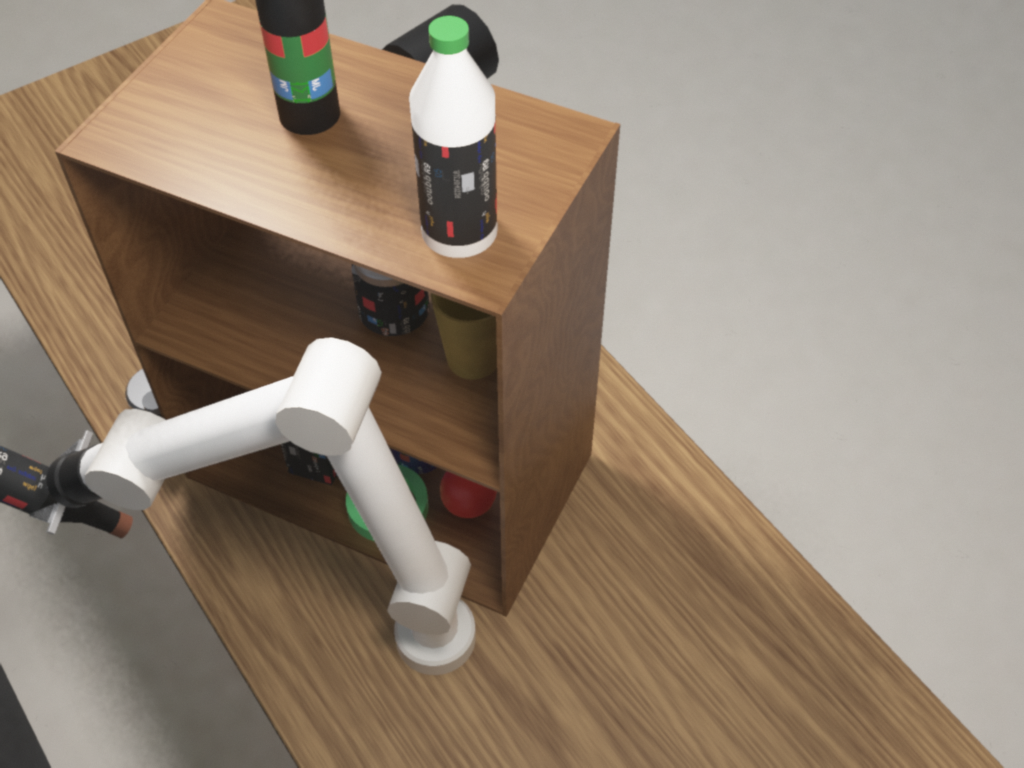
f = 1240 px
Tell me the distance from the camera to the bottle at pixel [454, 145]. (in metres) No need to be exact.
roughly 1.0 meters
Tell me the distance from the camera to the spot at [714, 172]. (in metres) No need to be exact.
roughly 3.2 meters
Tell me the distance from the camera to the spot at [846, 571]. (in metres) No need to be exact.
roughly 2.5 meters
